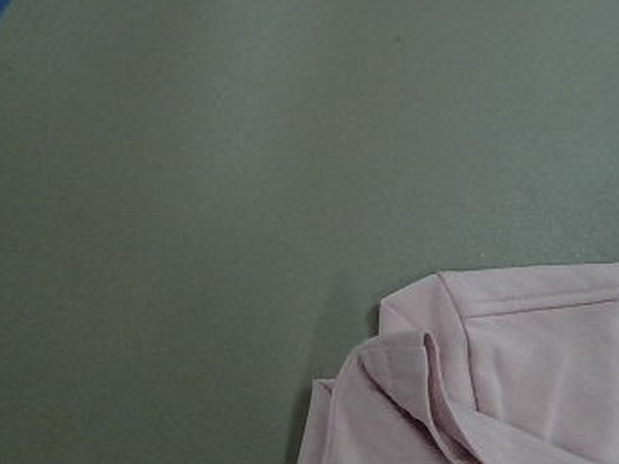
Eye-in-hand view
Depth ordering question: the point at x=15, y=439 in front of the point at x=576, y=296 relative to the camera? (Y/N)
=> Y.
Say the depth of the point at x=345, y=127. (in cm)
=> 28.1 cm.
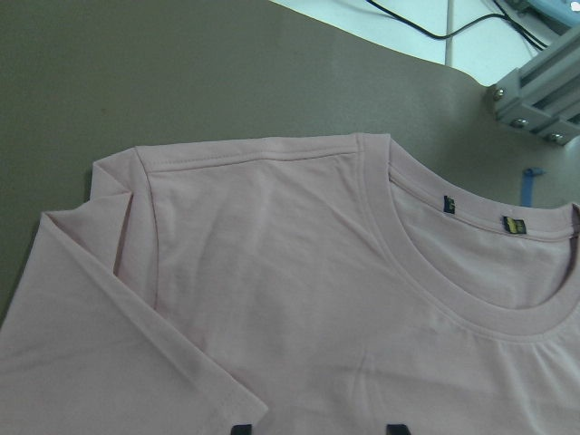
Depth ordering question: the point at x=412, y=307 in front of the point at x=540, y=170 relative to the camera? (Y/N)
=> Y.
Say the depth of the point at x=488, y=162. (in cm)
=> 29.7 cm.
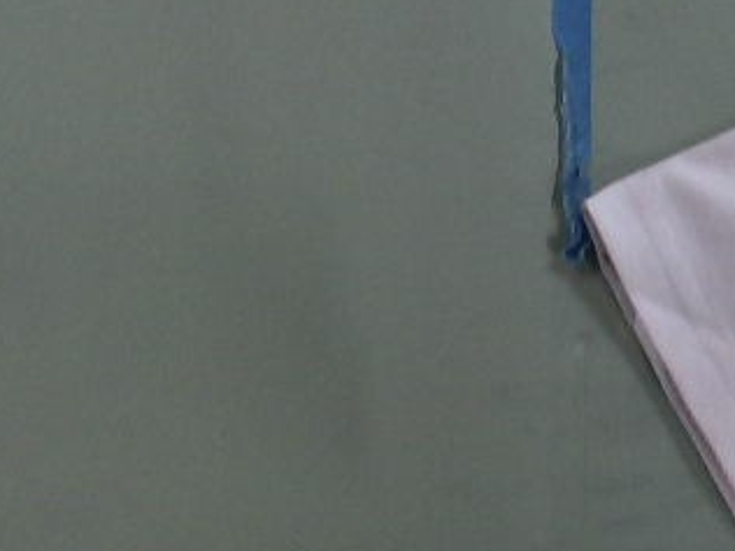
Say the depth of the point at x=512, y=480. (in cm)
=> 25.4 cm.
